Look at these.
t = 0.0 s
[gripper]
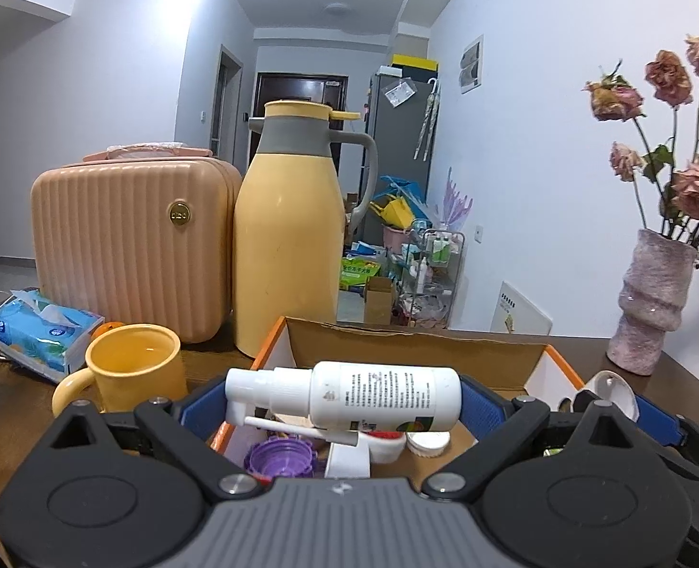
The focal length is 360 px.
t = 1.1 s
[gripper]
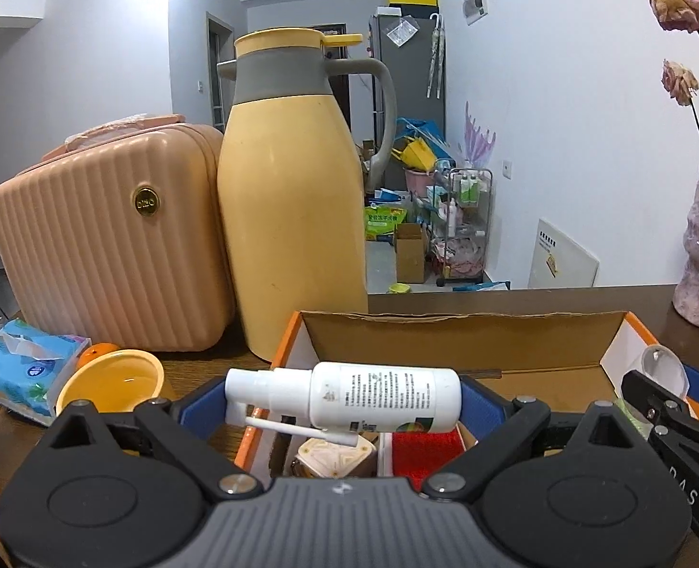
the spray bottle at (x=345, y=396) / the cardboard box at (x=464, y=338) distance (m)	0.20
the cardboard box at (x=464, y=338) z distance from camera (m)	0.31
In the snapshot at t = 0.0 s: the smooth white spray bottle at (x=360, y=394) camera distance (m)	0.13
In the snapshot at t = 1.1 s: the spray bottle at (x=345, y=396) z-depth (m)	0.13
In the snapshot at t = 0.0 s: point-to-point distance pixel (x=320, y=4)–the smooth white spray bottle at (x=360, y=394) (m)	4.07
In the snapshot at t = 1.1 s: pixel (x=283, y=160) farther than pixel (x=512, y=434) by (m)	0.20
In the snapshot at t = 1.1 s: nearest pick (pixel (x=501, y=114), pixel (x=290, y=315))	pixel (x=290, y=315)
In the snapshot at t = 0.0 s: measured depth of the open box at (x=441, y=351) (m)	0.40
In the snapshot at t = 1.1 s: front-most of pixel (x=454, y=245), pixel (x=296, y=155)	pixel (x=296, y=155)
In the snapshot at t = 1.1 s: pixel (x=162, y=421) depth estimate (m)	0.08
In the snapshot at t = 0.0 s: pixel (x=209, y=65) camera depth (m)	2.59
